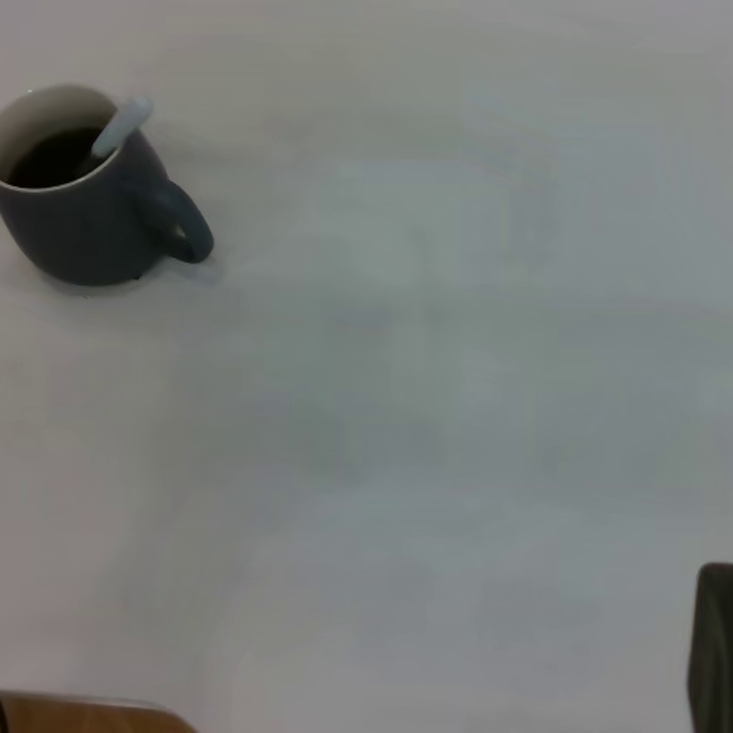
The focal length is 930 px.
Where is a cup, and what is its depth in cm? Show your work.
Position in the image: (80, 228)
Opposite edges: (18, 246), (152, 147)
Size in pixels = sqrt((152 - 18)**2 + (246 - 147)**2) = 167 px
Real size ~ 9.8 cm
Depth = focal length * real size / size in pixels = 930 * 9.8 / 167 = 54.6 cm
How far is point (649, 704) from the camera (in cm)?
45.3
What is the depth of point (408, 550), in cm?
49.2
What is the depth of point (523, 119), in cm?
64.6
